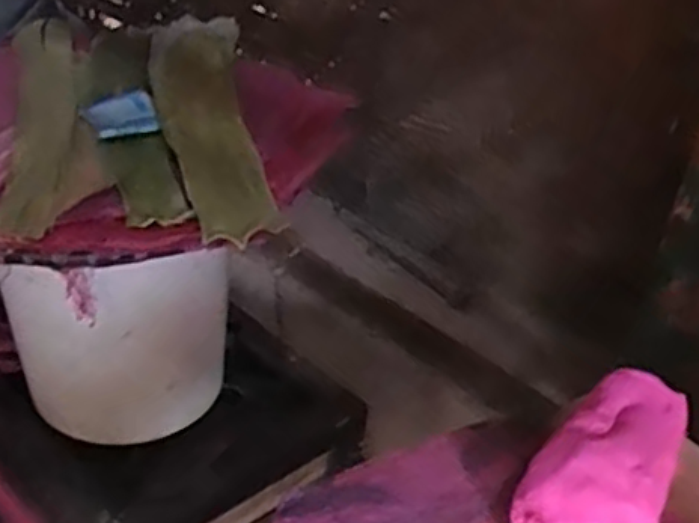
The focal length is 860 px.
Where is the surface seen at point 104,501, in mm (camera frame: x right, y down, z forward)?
(-221, 216, 748)

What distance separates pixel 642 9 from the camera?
846mm

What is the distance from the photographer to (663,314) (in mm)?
818

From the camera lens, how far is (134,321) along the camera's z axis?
2.306 feet

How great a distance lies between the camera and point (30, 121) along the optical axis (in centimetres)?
73.4

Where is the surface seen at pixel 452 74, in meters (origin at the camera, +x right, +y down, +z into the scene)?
(0.124, -0.226, 1.072)

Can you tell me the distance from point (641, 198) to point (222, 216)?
0.481m

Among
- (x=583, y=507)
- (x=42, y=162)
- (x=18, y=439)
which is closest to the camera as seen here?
(x=583, y=507)

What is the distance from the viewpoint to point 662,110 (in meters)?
0.854

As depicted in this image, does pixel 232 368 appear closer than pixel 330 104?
No

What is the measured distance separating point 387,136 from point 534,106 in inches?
9.50

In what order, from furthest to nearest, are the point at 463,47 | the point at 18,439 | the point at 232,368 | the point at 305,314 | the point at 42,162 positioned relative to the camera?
the point at 305,314 > the point at 463,47 > the point at 232,368 > the point at 18,439 > the point at 42,162

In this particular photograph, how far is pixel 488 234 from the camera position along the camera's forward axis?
3.707ft

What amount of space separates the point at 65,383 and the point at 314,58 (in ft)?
1.989

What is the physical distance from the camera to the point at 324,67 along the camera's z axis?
1.126 m

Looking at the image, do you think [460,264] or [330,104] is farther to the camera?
[460,264]

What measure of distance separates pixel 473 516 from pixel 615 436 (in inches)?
4.79

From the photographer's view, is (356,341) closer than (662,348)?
No

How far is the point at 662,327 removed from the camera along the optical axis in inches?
32.57

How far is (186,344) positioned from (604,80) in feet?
1.625

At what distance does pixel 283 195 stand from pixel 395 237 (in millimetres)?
550

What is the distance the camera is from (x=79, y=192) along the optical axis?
2.044ft

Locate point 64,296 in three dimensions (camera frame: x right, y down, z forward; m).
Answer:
(-0.223, 0.027, 0.654)
